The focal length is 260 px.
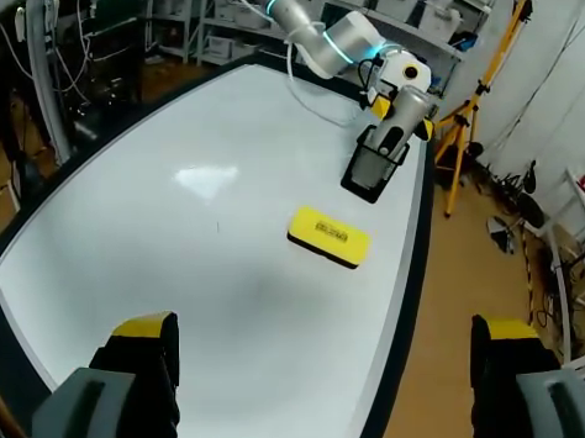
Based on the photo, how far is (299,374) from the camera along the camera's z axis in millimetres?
256

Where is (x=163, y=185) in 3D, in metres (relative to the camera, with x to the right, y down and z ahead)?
(-0.208, -0.050, 0.379)

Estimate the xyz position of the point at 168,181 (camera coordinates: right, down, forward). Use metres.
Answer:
(-0.202, -0.057, 0.384)

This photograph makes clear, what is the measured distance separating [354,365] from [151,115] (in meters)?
0.59

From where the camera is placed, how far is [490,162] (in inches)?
79.79

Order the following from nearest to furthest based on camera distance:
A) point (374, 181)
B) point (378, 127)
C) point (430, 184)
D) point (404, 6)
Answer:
point (378, 127) < point (374, 181) < point (430, 184) < point (404, 6)

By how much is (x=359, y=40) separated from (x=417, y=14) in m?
1.51

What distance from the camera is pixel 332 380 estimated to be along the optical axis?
25.5 centimetres

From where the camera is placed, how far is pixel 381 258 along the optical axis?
14.52 inches

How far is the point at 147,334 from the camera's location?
0.07 meters

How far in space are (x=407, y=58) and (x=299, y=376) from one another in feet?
1.59

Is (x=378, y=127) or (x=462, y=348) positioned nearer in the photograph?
(x=378, y=127)

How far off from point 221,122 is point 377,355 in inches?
19.48

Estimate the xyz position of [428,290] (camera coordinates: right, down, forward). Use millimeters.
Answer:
(739, 407, 1256)

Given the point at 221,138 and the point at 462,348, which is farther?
the point at 462,348

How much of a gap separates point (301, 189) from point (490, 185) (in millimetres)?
2552

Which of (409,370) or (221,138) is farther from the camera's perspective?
(409,370)

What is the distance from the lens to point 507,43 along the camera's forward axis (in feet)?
3.03

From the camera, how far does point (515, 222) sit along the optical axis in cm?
164.0

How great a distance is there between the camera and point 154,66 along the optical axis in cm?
224.5

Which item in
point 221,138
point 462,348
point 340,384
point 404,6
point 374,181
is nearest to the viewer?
point 340,384

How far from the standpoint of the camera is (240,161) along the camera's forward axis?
44.0 cm

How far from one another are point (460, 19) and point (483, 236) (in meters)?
1.59
